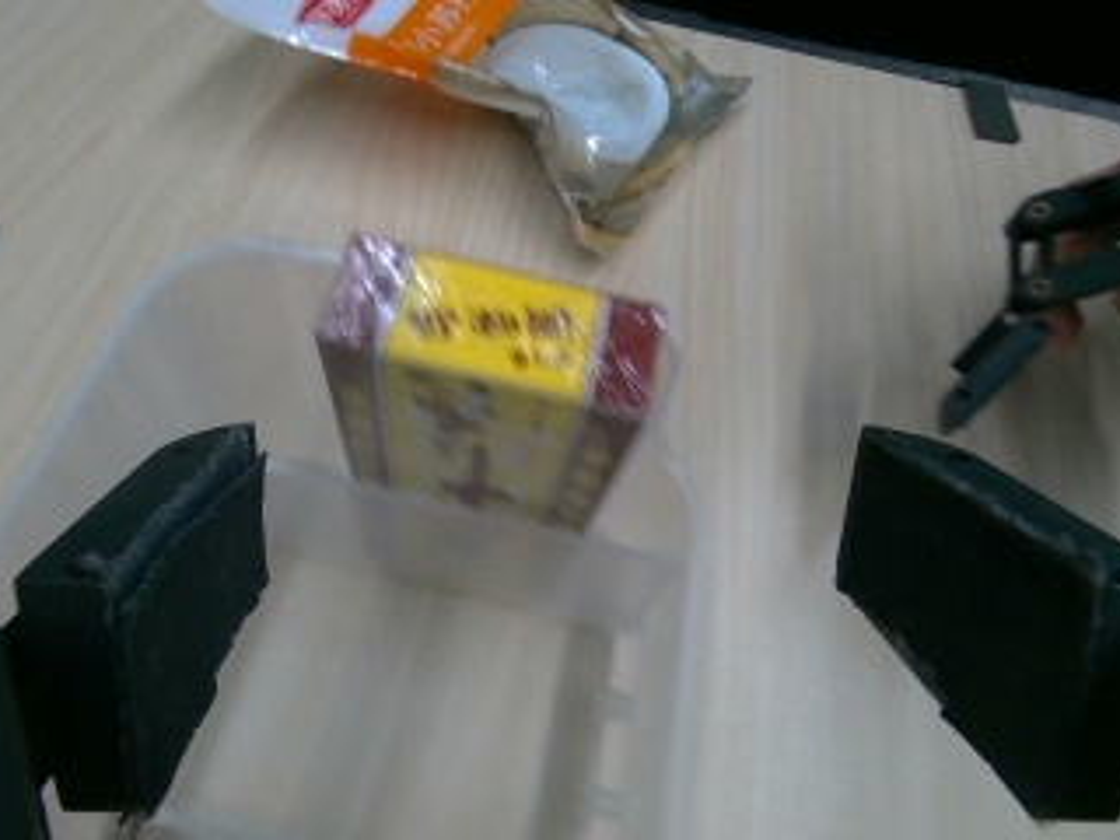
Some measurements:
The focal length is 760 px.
[request] Give me the range from the camera to the yellow-and-red box at (488,376).
1. 25.5 cm
2. 13.0 cm
3. 50.1 cm
4. 98.6 cm
[reply] 2. 13.0 cm
[request] teleop here, will the yellow-and-red box at (488,376) fit between the pads at 3 cm open?
1. No
2. Yes
[reply] 1. No
